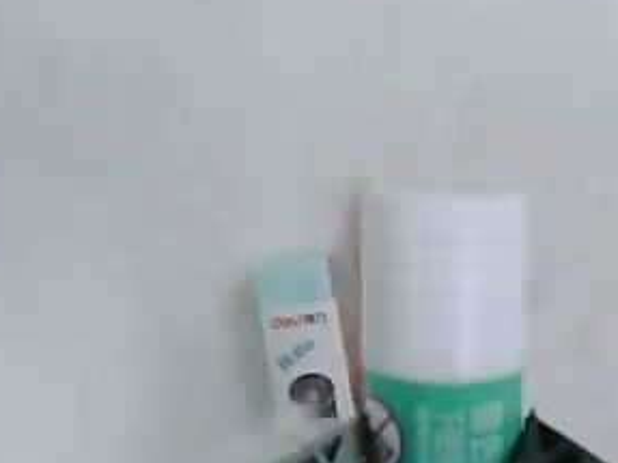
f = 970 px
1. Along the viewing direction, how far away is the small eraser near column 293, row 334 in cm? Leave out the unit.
21.2
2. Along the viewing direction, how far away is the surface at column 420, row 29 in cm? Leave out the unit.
20.6
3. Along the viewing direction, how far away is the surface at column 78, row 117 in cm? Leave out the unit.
22.0
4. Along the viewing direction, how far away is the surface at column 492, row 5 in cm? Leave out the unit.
20.4
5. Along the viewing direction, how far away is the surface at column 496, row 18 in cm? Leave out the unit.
20.4
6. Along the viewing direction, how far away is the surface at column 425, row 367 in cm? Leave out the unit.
12.5
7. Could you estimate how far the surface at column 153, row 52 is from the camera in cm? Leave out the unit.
21.5
